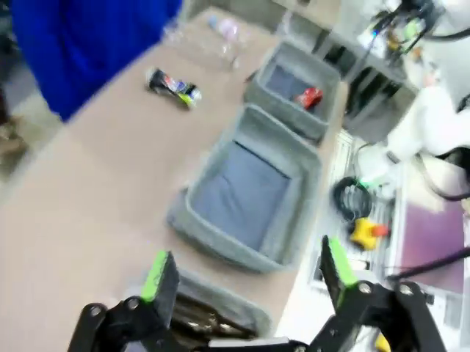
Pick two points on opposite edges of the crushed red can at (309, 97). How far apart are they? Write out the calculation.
Physical size: about 5.4 cm
Edges: (304, 90), (315, 105)
Apparent size = sqrt((315 - 304)^2 + (105 - 90)^2) = 19 px
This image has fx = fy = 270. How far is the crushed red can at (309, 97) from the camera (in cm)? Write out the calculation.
Distance = focal length * physical size / apparent size = 270 * 5.4 / 19 = 76.7 cm
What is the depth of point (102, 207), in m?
0.450
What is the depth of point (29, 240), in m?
0.371
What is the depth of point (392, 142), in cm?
75.4
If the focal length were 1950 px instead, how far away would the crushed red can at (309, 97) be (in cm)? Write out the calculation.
Distance = focal length * physical size / apparent size = 1950 * 5.4 / 19 = 554.2 cm
